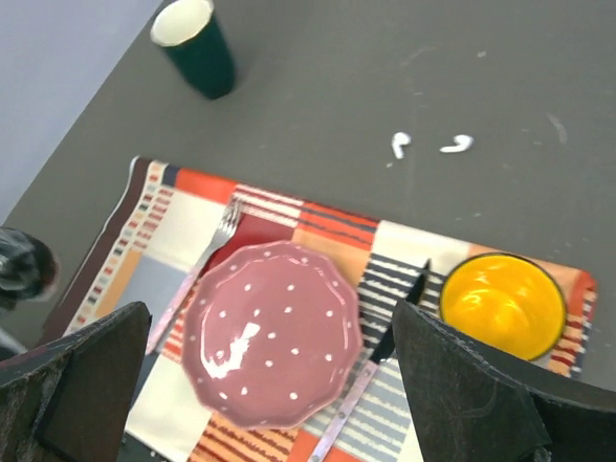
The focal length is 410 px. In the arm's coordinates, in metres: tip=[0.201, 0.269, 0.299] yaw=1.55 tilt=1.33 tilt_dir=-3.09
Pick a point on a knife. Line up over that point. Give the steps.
Knife: pixel (383, 350)
Spot straight below the gripper: (358, 397)
Error right in the picture ≈ 0.028 m
Error up in the picture ≈ 0.043 m
Picture right, in the arm's axes = (cos(yaw), sin(yaw)) = (cos(1.55), sin(1.55)) = (0.021, 1.000)
Picture up, in the arm's axes = (-sin(yaw), cos(yaw)) = (-1.000, 0.021)
Move = error right × picture right + error up × picture up = 0.028 × (0.021, 1.000) + 0.043 × (-1.000, 0.021) = (-0.042, 0.029) m
Goal = tip + move = (0.201, 0.269) + (-0.042, 0.029) = (0.159, 0.298) m
Distance to move = √((-0.042)² + 0.029²) = 0.051 m
Lined up before moving (within 0.02 m)? 0.051 ≥ 0.02, so no
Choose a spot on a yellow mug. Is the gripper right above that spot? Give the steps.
Yellow mug: pixel (501, 299)
Spot straight below the gripper: (358, 397)
Error right in the picture ≈ 0.139 m
Error up in the picture ≈ 0.080 m
Picture right, in the arm's axes = (cos(yaw), sin(yaw)) = (cos(1.55), sin(1.55)) = (0.021, 1.000)
Picture up, in the arm's axes = (-sin(yaw), cos(yaw)) = (-1.000, 0.021)
Move = error right × picture right + error up × picture up = 0.139 × (0.021, 1.000) + 0.080 × (-1.000, 0.021) = (-0.077, 0.141) m
Goal = tip + move = (0.201, 0.269) + (-0.077, 0.141) = (0.124, 0.410) m
Distance to move = √((-0.077)² + 0.141²) = 0.161 m
Lined up (within 0.02 m)? 0.161 ≥ 0.02, so no
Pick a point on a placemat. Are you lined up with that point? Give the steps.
Placemat: pixel (162, 222)
Spot straight below the gripper: (358, 397)
Error right in the picture ≈ -0.238 m
Error up in the picture ≈ 0.228 m
Picture right, in the arm's axes = (cos(yaw), sin(yaw)) = (cos(1.55), sin(1.55)) = (0.021, 1.000)
Picture up, in the arm's axes = (-sin(yaw), cos(yaw)) = (-1.000, 0.021)
Move = error right × picture right + error up × picture up = -0.238 × (0.021, 1.000) + 0.228 × (-1.000, 0.021) = (-0.233, -0.233) m
Goal = tip + move = (0.201, 0.269) + (-0.233, -0.233) = (-0.032, 0.036) m
Distance to move = √((-0.233)² + (-0.233)²) = 0.330 m
Lined up (within 0.02 m)? 0.330 ≥ 0.02, so no
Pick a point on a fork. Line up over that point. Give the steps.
Fork: pixel (228, 224)
Spot straight below the gripper: (358, 397)
Error right in the picture ≈ -0.141 m
Error up in the picture ≈ 0.207 m
Picture right, in the arm's axes = (cos(yaw), sin(yaw)) = (cos(1.55), sin(1.55)) = (0.021, 1.000)
Picture up, in the arm's axes = (-sin(yaw), cos(yaw)) = (-1.000, 0.021)
Move = error right × picture right + error up × picture up = -0.141 × (0.021, 1.000) + 0.207 × (-1.000, 0.021) = (-0.210, -0.137) m
Goal = tip + move = (0.201, 0.269) + (-0.210, -0.137) = (-0.009, 0.132) m
Distance to move = √((-0.210)² + (-0.137)²) = 0.251 m
Lined up before moving (within 0.02 m)? 0.251 ≥ 0.02, so no
